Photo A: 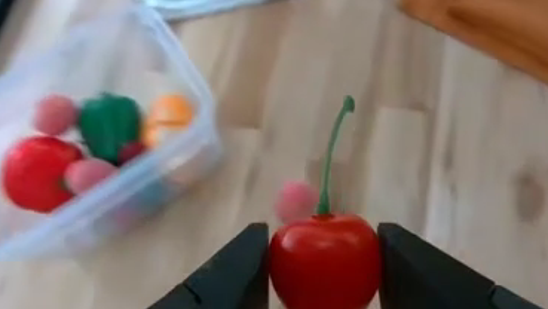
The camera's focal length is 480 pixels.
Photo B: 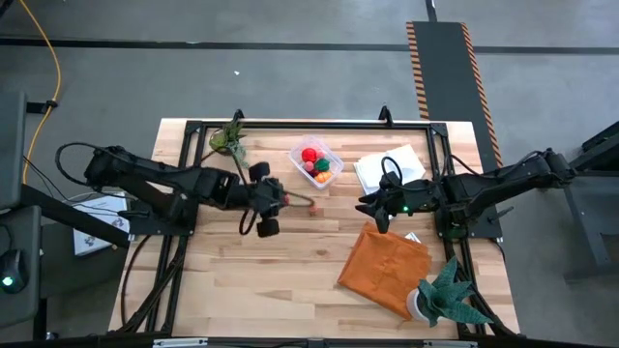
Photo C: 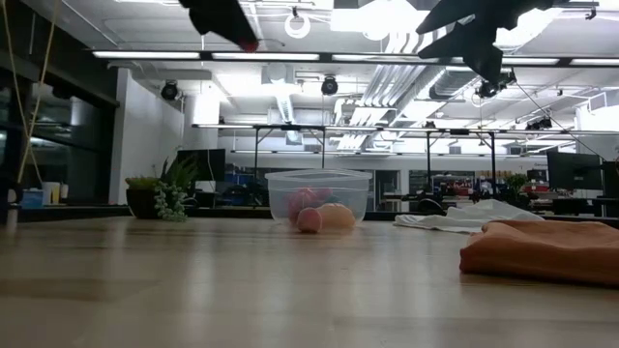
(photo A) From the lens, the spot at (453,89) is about 35.6 cm away.
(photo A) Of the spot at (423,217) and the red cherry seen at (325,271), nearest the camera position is the red cherry seen at (325,271).
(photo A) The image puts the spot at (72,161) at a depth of 34.4 cm.
